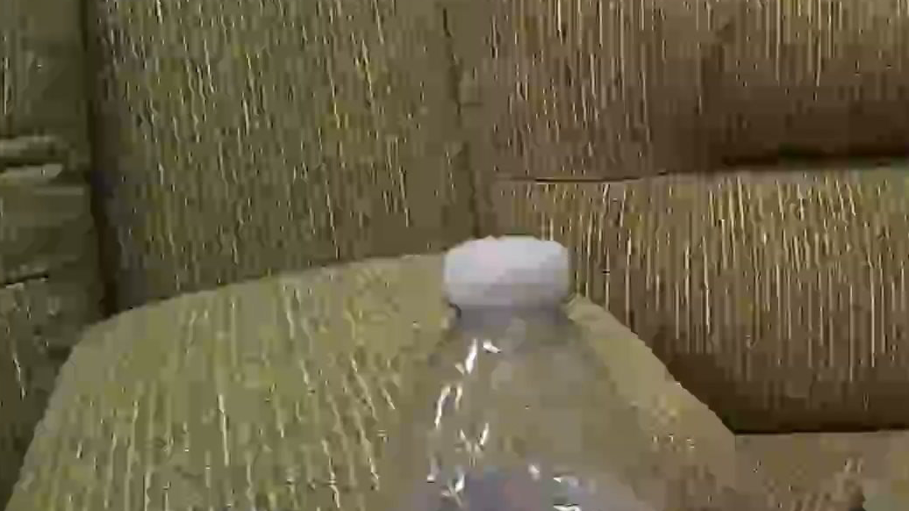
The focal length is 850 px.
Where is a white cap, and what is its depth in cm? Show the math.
Pixel: (491, 271)
Endpoints: (443, 274), (569, 271)
Size in the image = √((569 - 443)² + (274 - 271)²) = 126 px
Physical size ≈ 2.7 cm
Depth = focal length × physical size / size in the image = 850 × 2.7 / 126 = 18.2 cm
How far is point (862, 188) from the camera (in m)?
0.649
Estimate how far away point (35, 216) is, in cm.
54.1
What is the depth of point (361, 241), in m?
0.690
